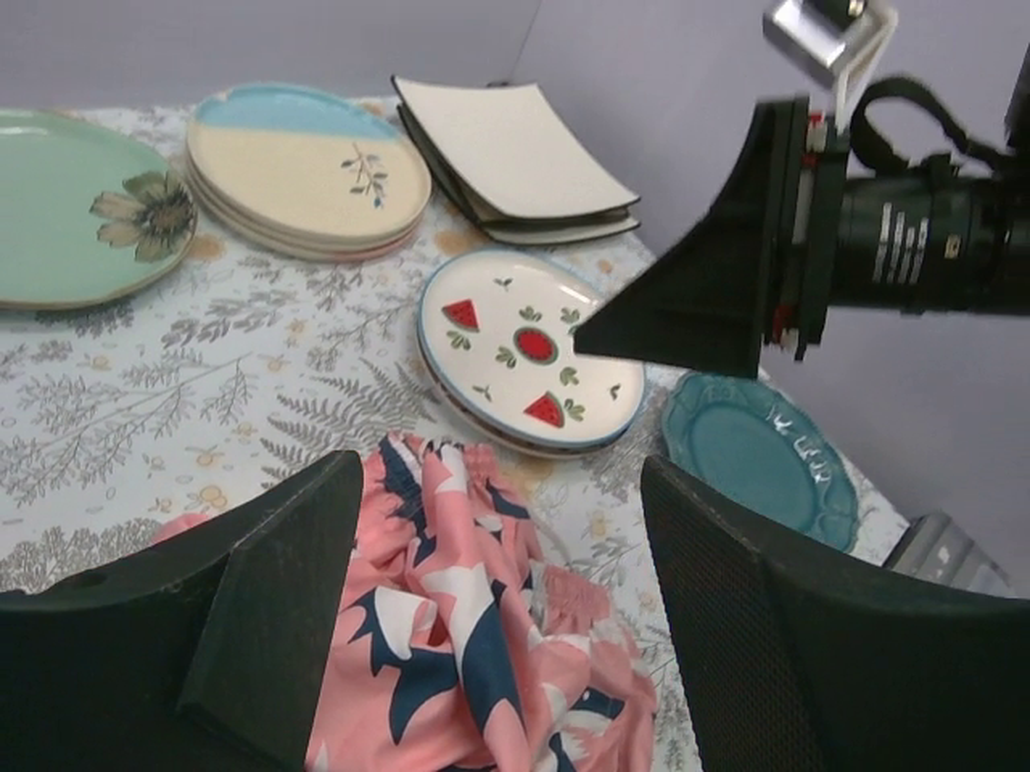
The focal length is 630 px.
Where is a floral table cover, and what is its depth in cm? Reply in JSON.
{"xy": [166, 402], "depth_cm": 40.4}
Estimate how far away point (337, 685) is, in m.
0.261
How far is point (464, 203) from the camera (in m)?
0.612
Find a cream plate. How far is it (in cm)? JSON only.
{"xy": [502, 312], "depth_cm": 55.0}
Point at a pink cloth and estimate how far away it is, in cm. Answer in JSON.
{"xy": [480, 658], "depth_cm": 27.4}
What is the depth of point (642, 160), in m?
0.754
